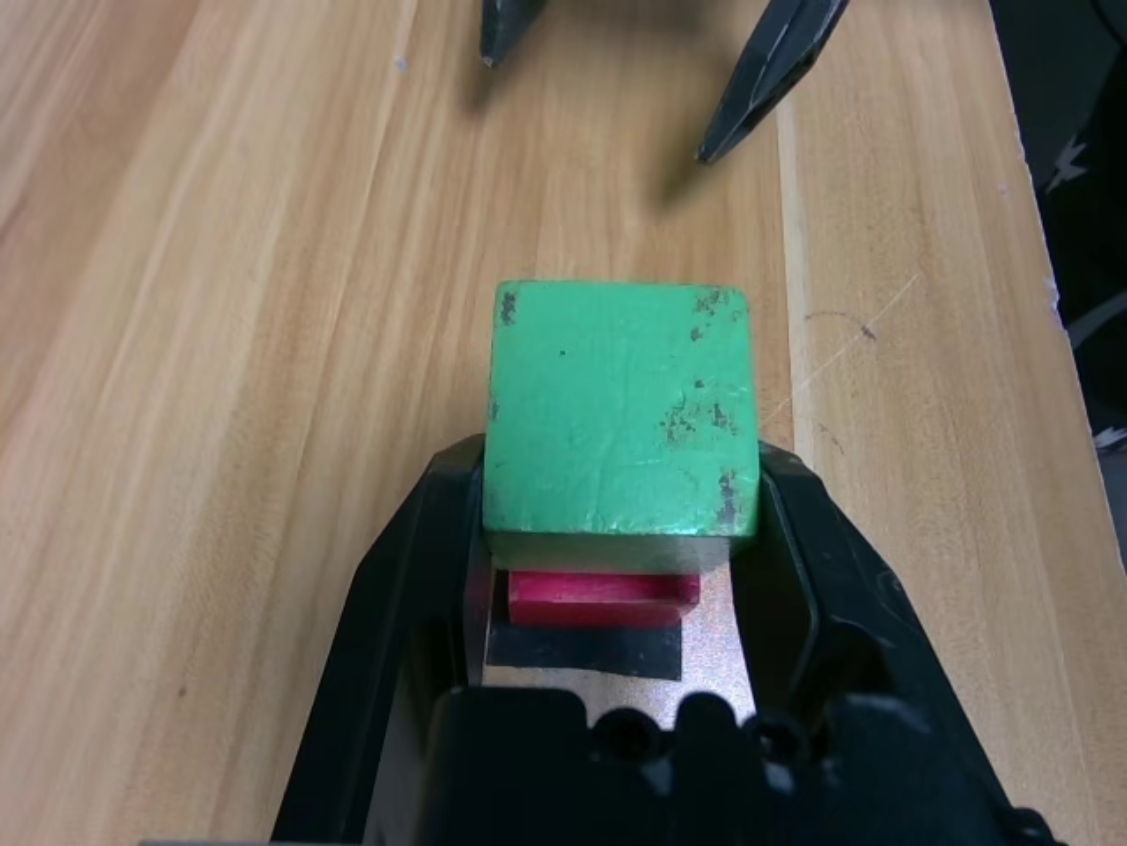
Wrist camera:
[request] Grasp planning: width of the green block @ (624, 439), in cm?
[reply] Around 3.8 cm across.
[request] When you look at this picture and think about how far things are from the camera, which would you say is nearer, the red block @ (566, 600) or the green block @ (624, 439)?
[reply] The green block is closest.
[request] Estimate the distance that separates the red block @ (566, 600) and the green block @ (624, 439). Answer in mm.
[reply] roughly 54 mm
